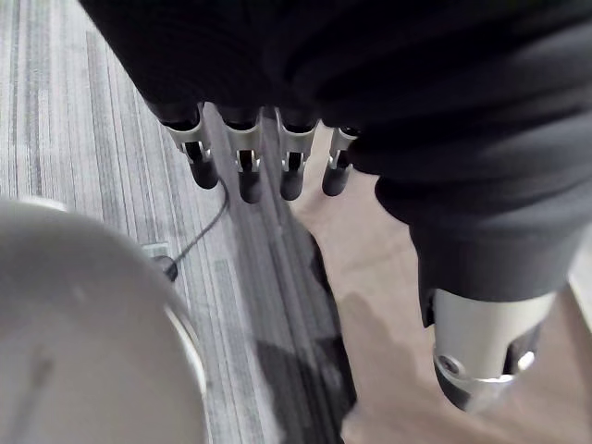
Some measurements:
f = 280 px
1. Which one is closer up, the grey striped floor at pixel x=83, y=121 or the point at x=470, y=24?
The point at x=470, y=24
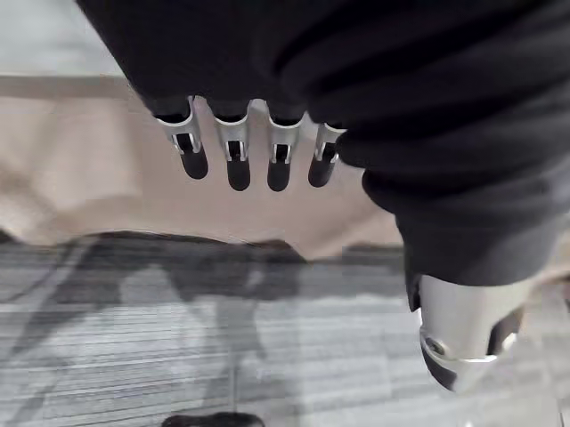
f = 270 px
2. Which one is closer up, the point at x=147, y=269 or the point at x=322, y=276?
The point at x=147, y=269
